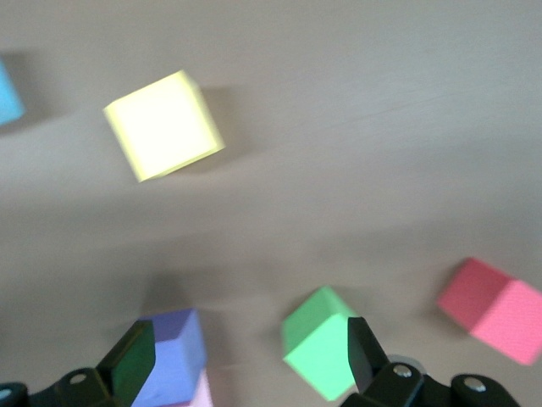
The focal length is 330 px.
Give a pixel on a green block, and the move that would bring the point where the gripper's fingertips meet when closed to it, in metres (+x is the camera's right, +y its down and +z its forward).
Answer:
[326,339], offset (0.056, 0.055, 0.114)

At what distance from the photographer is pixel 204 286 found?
32.8 cm

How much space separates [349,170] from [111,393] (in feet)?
0.856

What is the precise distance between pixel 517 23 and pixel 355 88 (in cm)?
15.7

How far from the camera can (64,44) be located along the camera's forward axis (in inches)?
11.55

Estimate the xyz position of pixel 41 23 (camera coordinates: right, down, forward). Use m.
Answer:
(-0.206, -0.162, 0.290)

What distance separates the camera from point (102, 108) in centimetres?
30.2

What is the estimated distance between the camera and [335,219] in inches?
12.68

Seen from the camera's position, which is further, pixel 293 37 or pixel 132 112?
pixel 293 37

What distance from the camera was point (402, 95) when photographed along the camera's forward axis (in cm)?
30.4

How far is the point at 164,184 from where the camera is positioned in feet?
1.021

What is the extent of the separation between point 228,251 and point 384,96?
0.688ft

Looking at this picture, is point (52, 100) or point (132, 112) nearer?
point (132, 112)

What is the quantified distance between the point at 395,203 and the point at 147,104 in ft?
0.782

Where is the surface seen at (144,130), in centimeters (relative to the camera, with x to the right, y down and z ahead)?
(-9.8, -5.7, 24.9)

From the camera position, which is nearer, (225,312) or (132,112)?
(132,112)

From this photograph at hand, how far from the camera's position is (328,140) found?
31.0 cm

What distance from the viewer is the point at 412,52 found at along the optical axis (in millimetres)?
299
